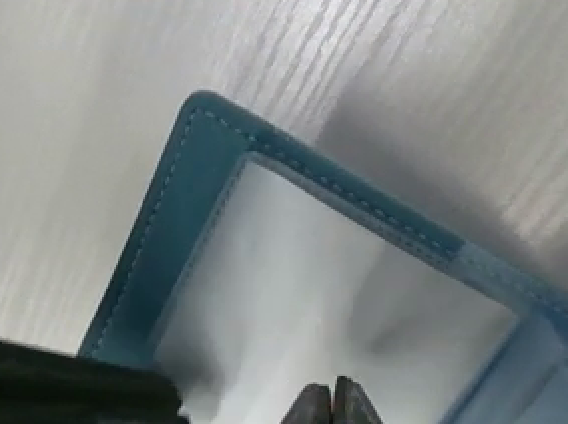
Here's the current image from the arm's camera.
From the camera, how far is the surface at <485, 186>? Answer: ~15.0 cm
Let me check the distance from the surface at <252, 333> to the surface at <513, 245>. Answer: ~5.4 cm
Estimate the distance from the camera to the surface at <441, 423>. Answer: ~15.1 cm
What's the as-the-crow-flies distance from the surface at <537, 172> to the surface at <156, 213>? Answer: ~7.2 cm
What's the 3D distance the surface at <441, 423> to the surface at <485, 186>? Answer: ~4.8 cm
Is the surface at <252, 333> more than 11 cm from where the picture was taken? Answer: yes
Could you estimate how far the surface at <513, 245> is from the camera? Answer: ~14.9 cm
